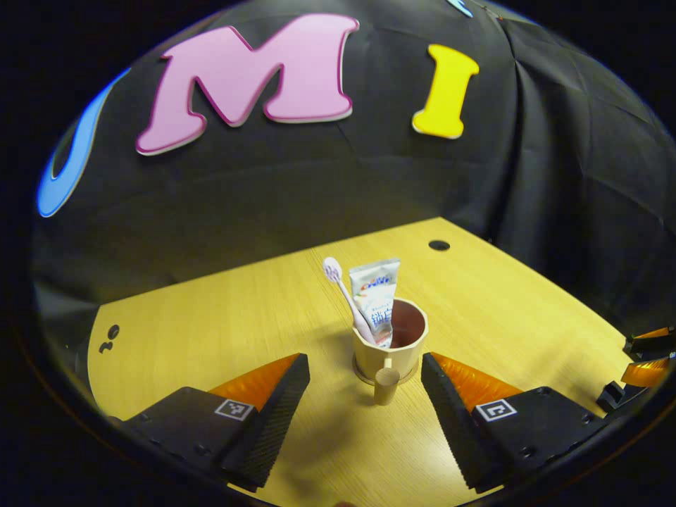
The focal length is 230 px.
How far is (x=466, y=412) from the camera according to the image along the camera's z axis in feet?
0.199

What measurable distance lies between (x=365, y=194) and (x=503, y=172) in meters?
0.486

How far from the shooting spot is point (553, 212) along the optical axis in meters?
0.454

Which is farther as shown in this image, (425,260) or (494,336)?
(425,260)

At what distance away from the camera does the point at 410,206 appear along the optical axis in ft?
1.723

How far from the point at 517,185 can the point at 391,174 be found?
0.457m

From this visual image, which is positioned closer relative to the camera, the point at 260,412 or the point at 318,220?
the point at 260,412

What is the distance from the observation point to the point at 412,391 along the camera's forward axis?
23.9 centimetres

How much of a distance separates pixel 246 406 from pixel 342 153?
16.19 inches

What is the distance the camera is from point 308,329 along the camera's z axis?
14.08 inches

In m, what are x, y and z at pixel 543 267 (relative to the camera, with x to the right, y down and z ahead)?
(0.709, 0.049, 0.544)

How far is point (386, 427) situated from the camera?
195mm

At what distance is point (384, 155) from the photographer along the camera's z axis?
15.68 inches

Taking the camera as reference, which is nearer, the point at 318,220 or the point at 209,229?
the point at 209,229

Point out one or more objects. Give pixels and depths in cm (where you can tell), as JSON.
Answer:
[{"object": "round coaster", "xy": [358, 371]}, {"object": "pale toothbrush", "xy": [343, 295]}, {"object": "beige cup", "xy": [403, 359], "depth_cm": 20.0}, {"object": "white toothpaste tube", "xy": [376, 290], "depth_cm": 20.9}]

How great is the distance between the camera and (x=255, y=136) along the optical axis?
0.990ft

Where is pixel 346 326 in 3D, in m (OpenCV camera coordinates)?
(0.011, 0.137, 0.358)

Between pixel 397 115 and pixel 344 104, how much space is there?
115 mm
